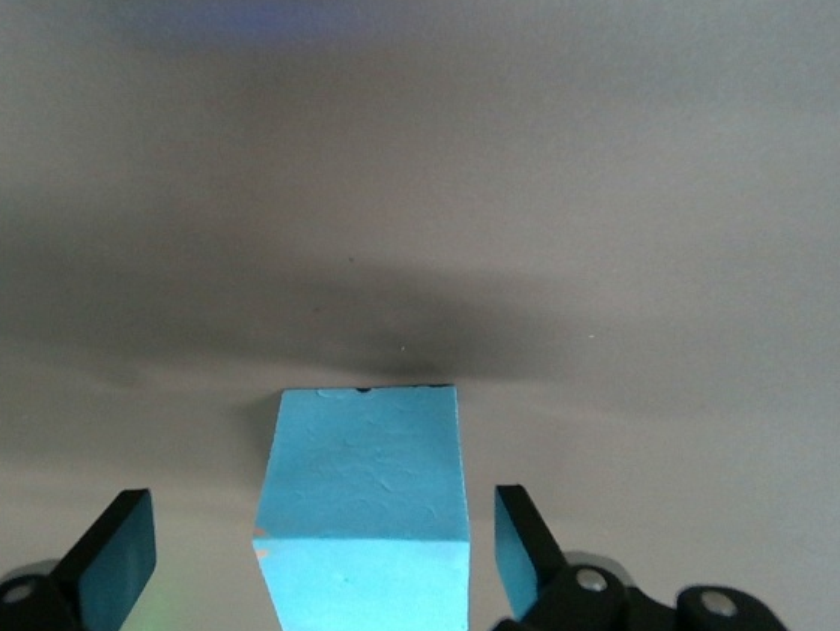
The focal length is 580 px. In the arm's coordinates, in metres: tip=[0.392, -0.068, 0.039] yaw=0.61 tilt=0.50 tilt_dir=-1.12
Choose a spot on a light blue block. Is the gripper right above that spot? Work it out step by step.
Light blue block: pixel (364, 507)
Where the gripper would land: (343, 376)
Gap right in the image ≈ 0.011 m
Gap up in the image ≈ -0.007 m
Image right, in the arm's axes = (cos(yaw), sin(yaw)) = (cos(0.61), sin(0.61)) = (0.820, 0.573)
Image up, in the arm's axes = (-sin(yaw), cos(yaw)) = (-0.573, 0.820)
Move = gap right × image right + gap up × image up = 0.011 × (0.820, 0.573) + (-0.007) × (-0.573, 0.820) = (0.013, 0.001) m
New position = tip + move = (0.392, -0.068) + (0.013, 0.001) = (0.405, -0.067) m
Length of the move = √(0.013² + 0.001²) = 0.013 m
Lined up (within 0.02 m)? 0.013 < 0.02, so yes
